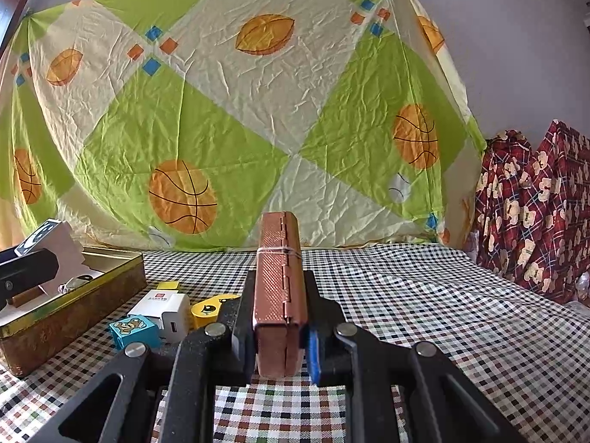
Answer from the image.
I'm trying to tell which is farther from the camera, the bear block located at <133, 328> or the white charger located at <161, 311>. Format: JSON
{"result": "white charger"}
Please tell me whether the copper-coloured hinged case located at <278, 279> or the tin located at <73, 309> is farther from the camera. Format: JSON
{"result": "tin"}
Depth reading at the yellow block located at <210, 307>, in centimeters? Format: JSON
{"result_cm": 25.0}
